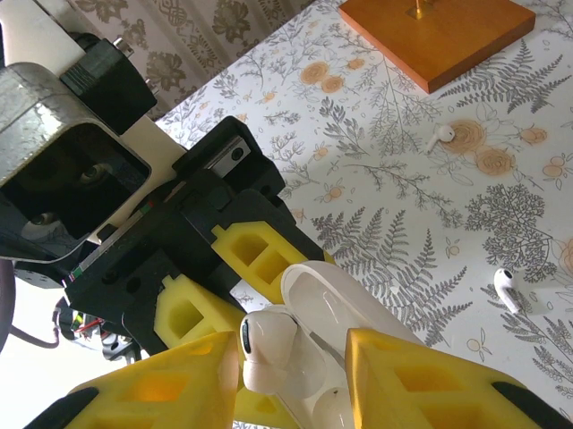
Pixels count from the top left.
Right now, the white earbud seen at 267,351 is 10 mm from the gripper tips.
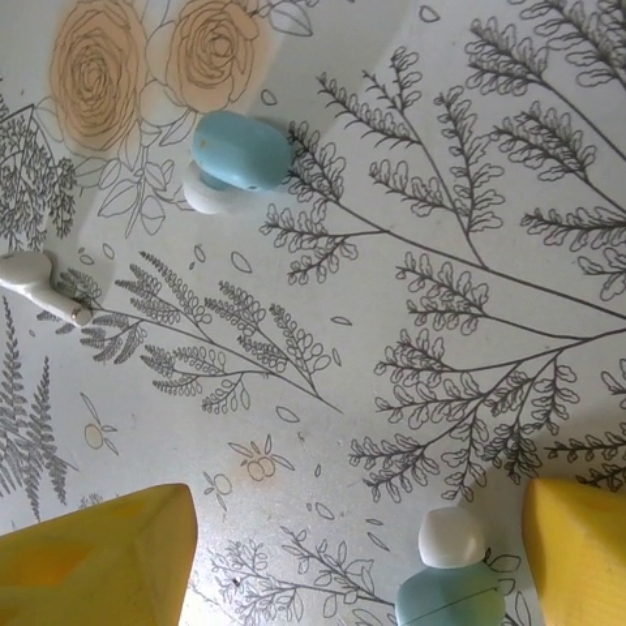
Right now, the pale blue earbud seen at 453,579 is 23 mm from the gripper tips.
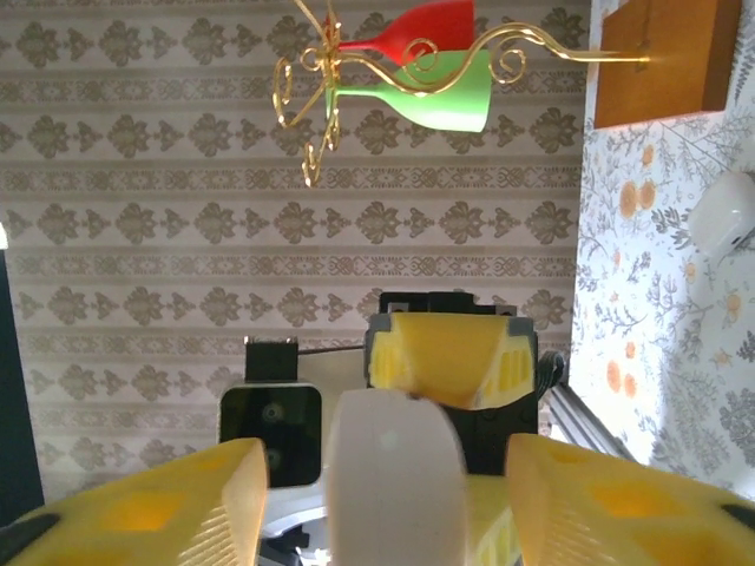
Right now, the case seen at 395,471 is 10 mm from the gripper tips.
